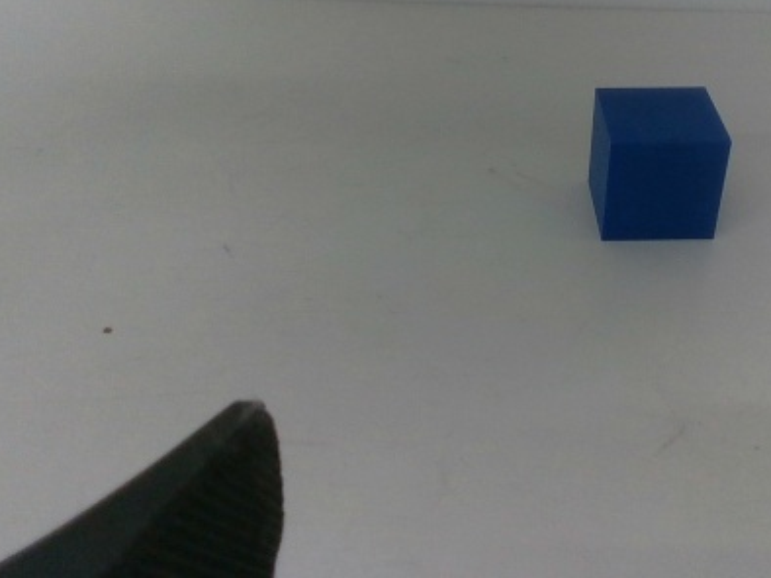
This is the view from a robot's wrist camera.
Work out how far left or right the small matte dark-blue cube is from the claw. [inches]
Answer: Should be 2.4in to the right.
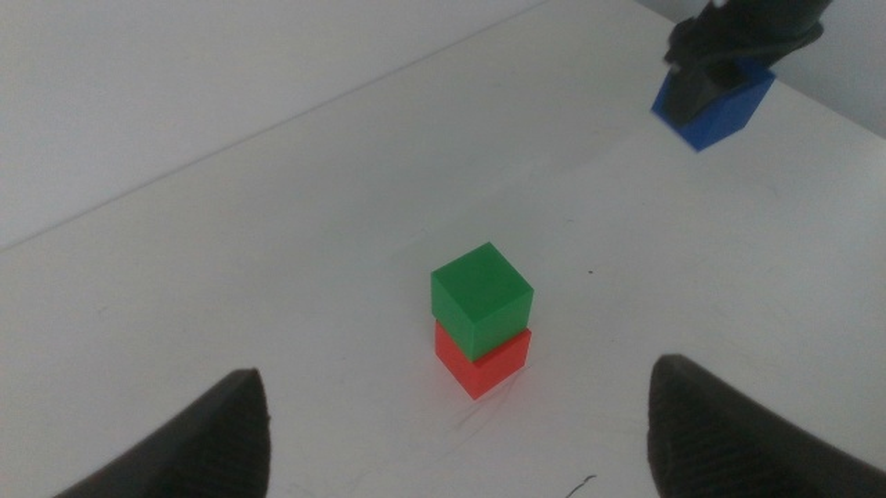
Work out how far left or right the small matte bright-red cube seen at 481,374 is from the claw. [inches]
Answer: Should be 0.9in to the right.
